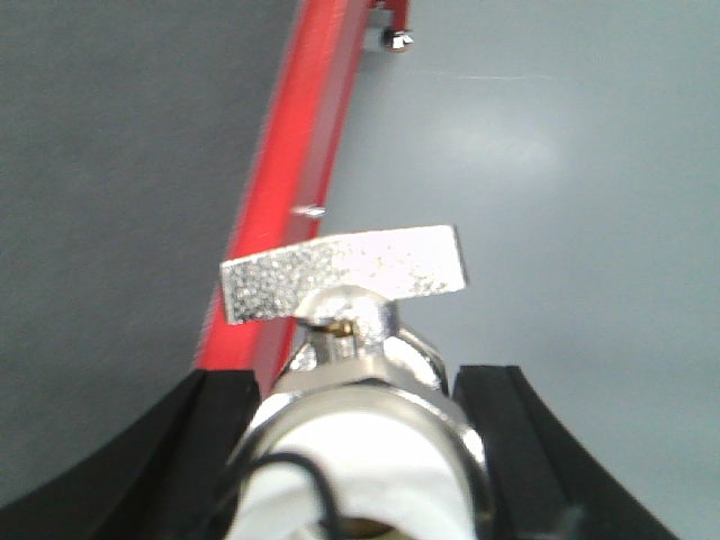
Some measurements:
Question: Please compare the spot at pixel [271, 92] and the pale floor near [563, 169] and say which is nearer to the camera.
[A] the spot at pixel [271, 92]
[B] the pale floor near [563, 169]
Answer: [A]

Question: Give the depth of the spot at pixel [524, 200] relative to the camera.
[A] 2.45 meters
[B] 0.30 meters
[C] 1.21 meters
[D] 0.60 meters
Answer: [C]

Question: Estimate the camera's range to the red-framed table near [298, 169].
[A] 0.38 meters
[B] 0.26 meters
Answer: [A]

Question: How far is the spot at pixel [638, 44] from where the picture was taken?
[A] 1.26 meters
[B] 0.13 meters
[C] 0.28 meters
[D] 0.60 meters
Answer: [A]

Question: Could you estimate how far the spot at pixel [690, 252] is from the camera?
[A] 4.27 meters
[B] 1.81 meters
[C] 2.78 meters
[D] 1.18 meters
Answer: [D]

Question: Which of these is closer to the viewer: the spot at pixel [682, 134] or the spot at pixel [88, 421]?
[A] the spot at pixel [88, 421]
[B] the spot at pixel [682, 134]
Answer: [A]

Question: Between the red-framed table near [298, 169] and the pale floor near [563, 169], what's the distance?
[A] 2.01 meters
[B] 1.01 meters
Answer: [B]

